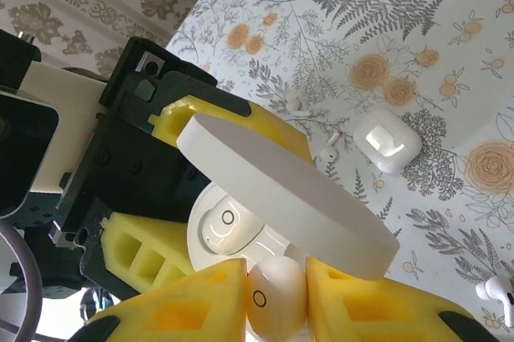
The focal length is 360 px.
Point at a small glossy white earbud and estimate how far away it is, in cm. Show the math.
Position in the image: (231, 226)
Endpoints: (210, 210), (246, 245)
Apparent size = √((246 - 210)² + (245 - 210)²) = 50 px
Real size ≈ 1.5 cm
Distance = focal length · real size / apparent size = 360 · 1.5 / 50 = 10.8 cm
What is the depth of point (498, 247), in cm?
25.7
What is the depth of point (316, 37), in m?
0.418
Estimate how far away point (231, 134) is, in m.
0.087
